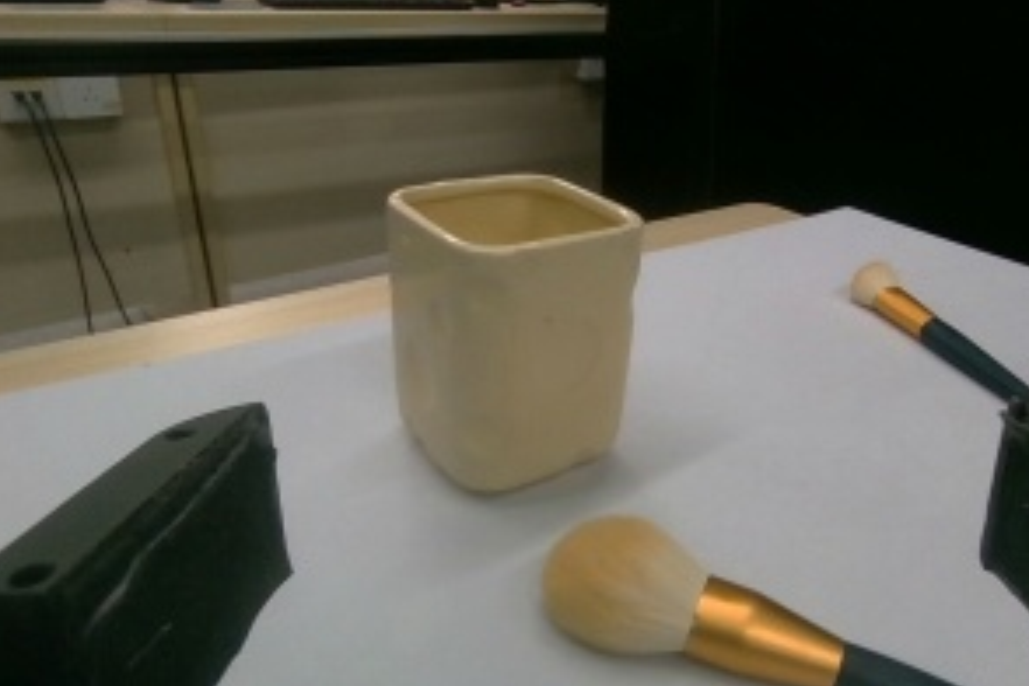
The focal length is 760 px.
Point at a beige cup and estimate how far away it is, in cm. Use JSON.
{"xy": [481, 372], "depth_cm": 27.6}
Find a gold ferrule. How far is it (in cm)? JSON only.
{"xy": [750, 638], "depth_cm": 23.1}
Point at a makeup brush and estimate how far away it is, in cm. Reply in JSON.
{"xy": [635, 600], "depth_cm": 23.3}
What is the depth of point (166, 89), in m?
1.268
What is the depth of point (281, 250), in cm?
152.8
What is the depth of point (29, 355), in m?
0.435
